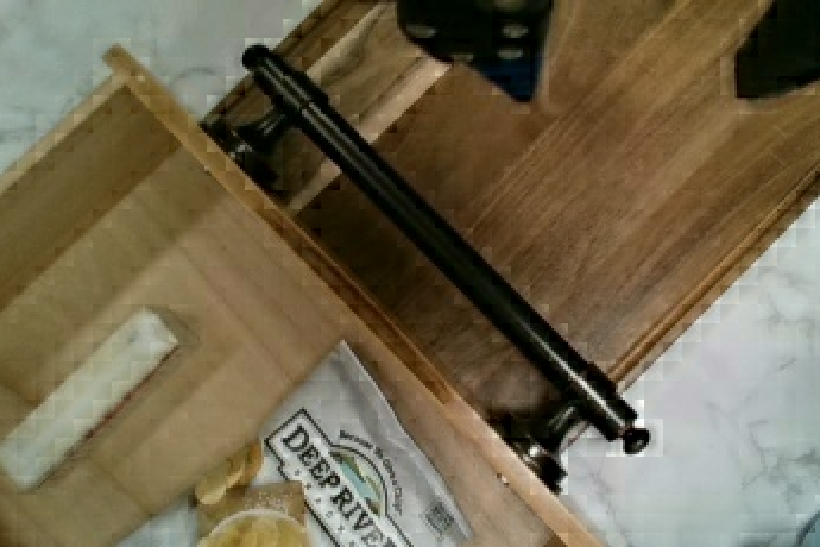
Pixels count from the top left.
The small pale block seen at column 79, row 393 is approximately 0.031 metres in width.
Lengthwise, the small pale block seen at column 79, row 393 comes in at around 0.118 metres.
Relative to the camera, the light-wood drawer seen at column 158, row 274 sits at a depth of 0.445 metres.
The estimated depth of the long black bar handle seen at column 443, row 243 from the camera is 0.388 metres.
In this photo, of the darker walnut tray seen at column 642, row 203 and the chip bag seen at column 336, row 488, the one closer to the camera is the chip bag.
